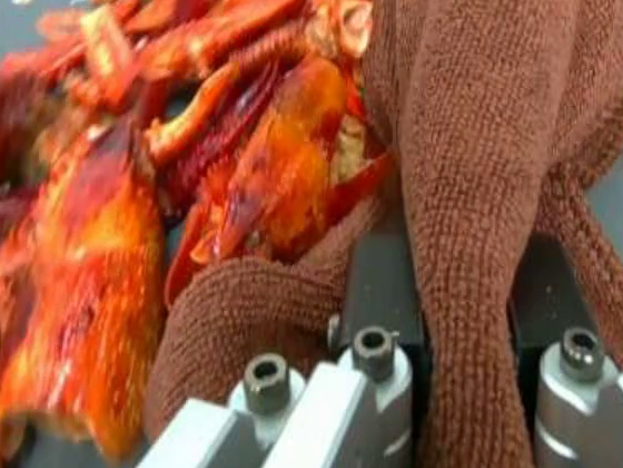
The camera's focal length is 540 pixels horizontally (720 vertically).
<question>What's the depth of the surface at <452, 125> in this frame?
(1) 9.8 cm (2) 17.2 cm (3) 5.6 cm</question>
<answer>1</answer>
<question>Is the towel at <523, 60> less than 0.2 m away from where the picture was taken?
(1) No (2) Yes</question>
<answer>2</answer>
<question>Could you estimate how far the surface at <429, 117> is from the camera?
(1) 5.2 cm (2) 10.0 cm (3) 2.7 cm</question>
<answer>2</answer>
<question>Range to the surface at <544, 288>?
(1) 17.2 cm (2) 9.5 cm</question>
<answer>2</answer>
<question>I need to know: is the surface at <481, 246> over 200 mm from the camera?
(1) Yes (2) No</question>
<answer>2</answer>
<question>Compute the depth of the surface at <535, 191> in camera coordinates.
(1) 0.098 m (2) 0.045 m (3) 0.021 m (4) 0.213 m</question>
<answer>1</answer>
